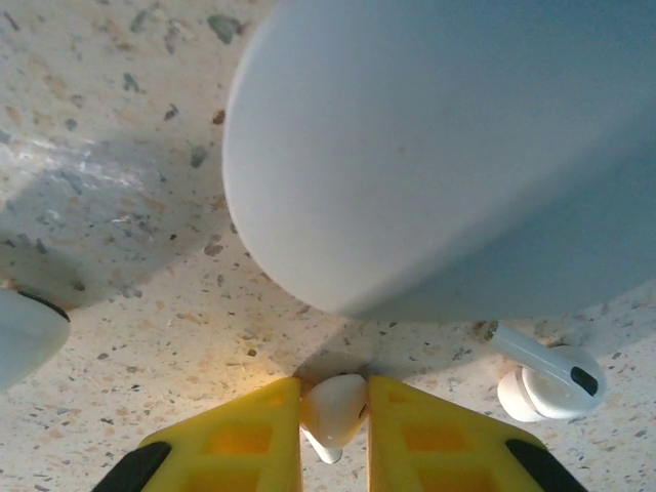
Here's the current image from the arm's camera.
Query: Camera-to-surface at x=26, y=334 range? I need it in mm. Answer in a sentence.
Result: The z-distance from the camera to the surface at x=26, y=334 is 64 mm.
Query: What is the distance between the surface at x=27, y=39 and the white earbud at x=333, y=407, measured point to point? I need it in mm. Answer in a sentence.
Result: Taking depth into account, the surface at x=27, y=39 and the white earbud at x=333, y=407 are 80 mm apart.
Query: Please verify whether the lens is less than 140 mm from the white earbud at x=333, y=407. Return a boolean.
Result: true
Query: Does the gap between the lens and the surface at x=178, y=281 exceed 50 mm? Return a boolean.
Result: true
